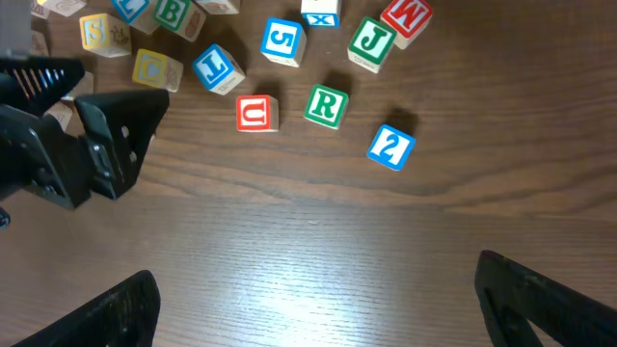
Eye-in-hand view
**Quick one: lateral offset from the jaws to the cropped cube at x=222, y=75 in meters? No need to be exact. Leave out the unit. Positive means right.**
-0.07

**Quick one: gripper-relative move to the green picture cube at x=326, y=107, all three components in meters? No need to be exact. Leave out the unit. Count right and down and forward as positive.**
0.02, -0.01, 0.19

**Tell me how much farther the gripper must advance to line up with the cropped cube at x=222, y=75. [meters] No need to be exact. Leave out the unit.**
0.21

